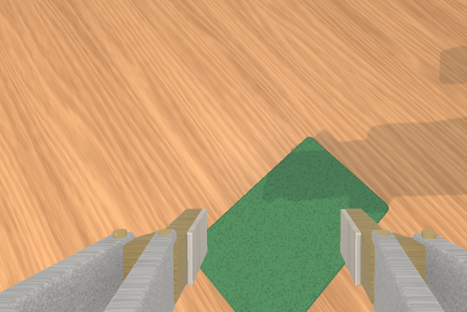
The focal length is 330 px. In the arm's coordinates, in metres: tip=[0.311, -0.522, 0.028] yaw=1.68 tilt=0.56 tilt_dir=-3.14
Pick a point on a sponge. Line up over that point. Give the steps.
Sponge: at (285, 236)
Spot straight below the gripper: (266, 251)
Error right in the picture ≈ 0.011 m
Error up in the picture ≈ 0.009 m
Picture right, in the arm's axes = (cos(yaw), sin(yaw)) = (cos(1.68), sin(1.68)) = (-0.109, 0.994)
Picture up, in the arm's axes = (-sin(yaw), cos(yaw)) = (-0.994, -0.109)
Move = error right * picture right + error up * picture up = 0.011 * (-0.109, 0.994) + 0.009 * (-0.994, -0.109) = (-0.010, 0.010) m
Goal = tip + move = (0.311, -0.522) + (-0.010, 0.010) = (0.301, -0.512) m
Distance to move = sqrt((-0.010)^2 + 0.010^2) = 0.014 m
Lined up already (within 0.02 m)? 0.014 < 0.02, so yes
